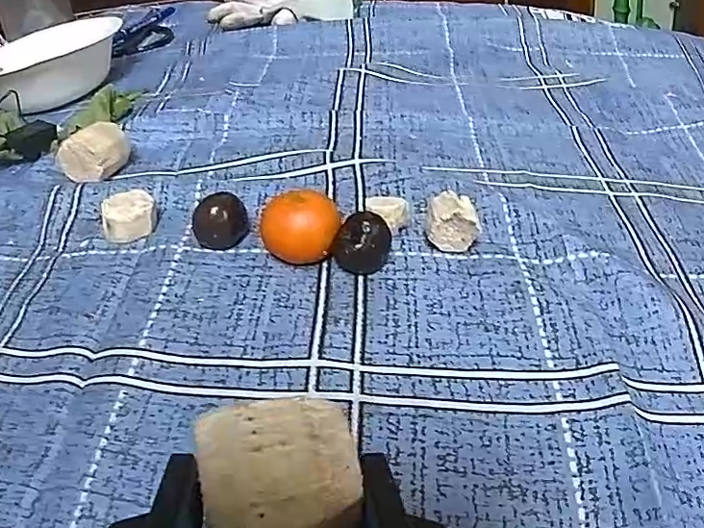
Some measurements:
1. Would a finger opening of 0.07 m be wide enough for the orange at (298, 225)? True or false?
True.
2. To get to the white bowl at (58, 64), which way along the depth axis does the blue checked cloth at (683, 386) move, closer to the camera or farther from it?
Farther.
3. The orange at (298, 225) won't move. To reach it, does the blue checked cloth at (683, 386) go up or down in the image?
Up.
4. How far should the white bowl at (58, 64) move left/right, up/down and forward/back, in the camera's frame, to reach where the orange at (298, 225) is? Answer in metres.
0.185 m to the right, 0.168 m down, 0.177 m back.
5. When the blue checked cloth at (683, 386) is moved to the white bowl at (58, 64), does it go right or left in the photo?
Left.
